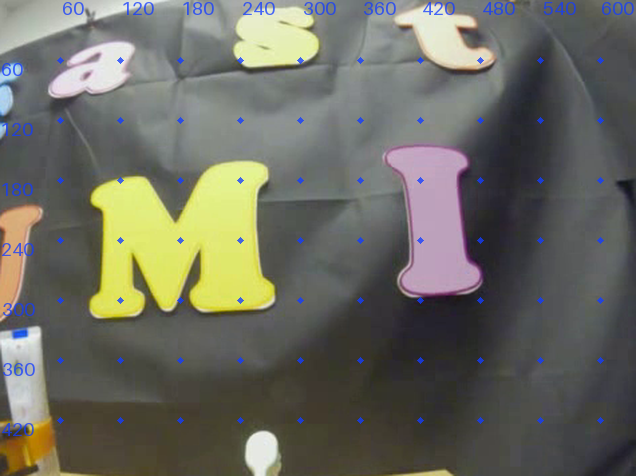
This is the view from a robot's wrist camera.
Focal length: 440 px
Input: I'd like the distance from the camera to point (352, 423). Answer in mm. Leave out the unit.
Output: 682
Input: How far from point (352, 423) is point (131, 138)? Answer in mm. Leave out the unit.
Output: 825
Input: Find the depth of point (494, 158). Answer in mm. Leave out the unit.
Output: 807
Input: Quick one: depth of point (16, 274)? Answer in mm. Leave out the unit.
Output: 778
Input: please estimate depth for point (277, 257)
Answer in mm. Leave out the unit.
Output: 777
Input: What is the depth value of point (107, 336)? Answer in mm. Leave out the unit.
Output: 727
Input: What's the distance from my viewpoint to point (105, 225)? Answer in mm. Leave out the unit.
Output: 814
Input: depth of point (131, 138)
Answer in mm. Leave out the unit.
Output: 893
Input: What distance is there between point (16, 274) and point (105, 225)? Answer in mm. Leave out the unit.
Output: 250
